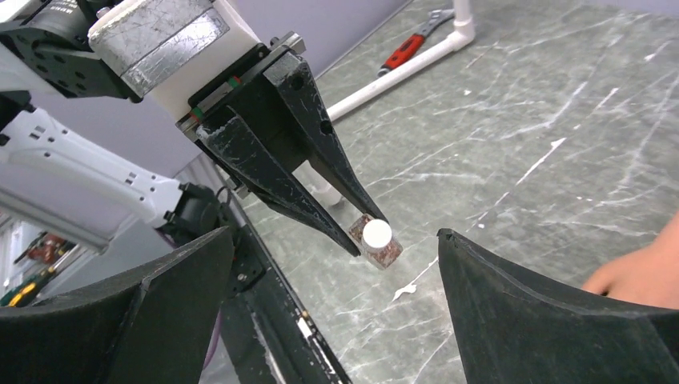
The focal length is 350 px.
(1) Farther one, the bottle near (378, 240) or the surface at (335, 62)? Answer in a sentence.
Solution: That would be the surface at (335, 62).
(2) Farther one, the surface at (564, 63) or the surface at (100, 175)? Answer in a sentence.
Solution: That would be the surface at (564, 63).
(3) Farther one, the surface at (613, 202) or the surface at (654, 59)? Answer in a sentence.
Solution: That would be the surface at (654, 59).
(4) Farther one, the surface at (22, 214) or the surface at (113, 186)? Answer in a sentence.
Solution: That would be the surface at (22, 214).
